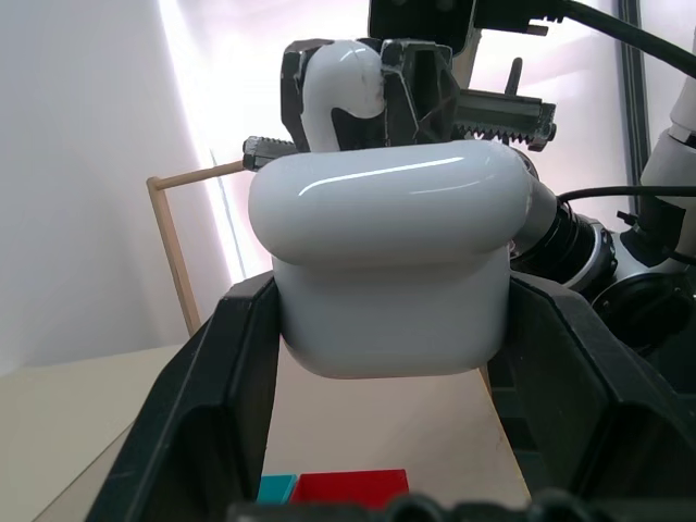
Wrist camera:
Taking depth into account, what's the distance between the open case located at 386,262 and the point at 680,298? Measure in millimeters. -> 292mm
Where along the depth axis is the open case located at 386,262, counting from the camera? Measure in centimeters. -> 7.9cm
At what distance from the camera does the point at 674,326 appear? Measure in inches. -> 11.4in
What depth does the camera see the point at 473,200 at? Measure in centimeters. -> 7.0cm
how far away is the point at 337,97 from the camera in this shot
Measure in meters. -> 0.086m
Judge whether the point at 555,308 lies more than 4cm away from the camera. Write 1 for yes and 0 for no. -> 1
